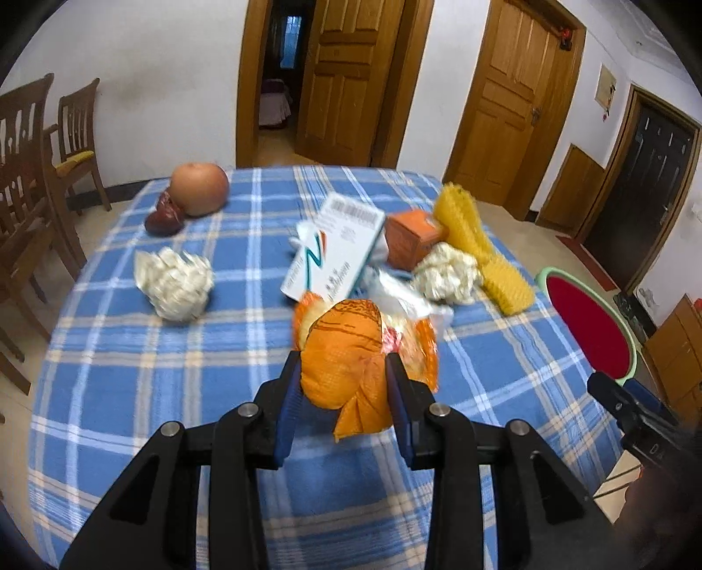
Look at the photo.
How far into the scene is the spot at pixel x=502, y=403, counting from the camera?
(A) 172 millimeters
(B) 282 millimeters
A
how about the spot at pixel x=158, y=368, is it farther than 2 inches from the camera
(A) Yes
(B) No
A
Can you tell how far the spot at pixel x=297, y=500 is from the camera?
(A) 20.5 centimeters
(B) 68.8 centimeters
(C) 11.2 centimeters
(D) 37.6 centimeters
C
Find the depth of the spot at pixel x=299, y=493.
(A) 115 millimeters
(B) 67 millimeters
A
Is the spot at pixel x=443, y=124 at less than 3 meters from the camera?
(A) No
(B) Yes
B
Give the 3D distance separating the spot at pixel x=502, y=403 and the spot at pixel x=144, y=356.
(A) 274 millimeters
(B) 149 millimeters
A
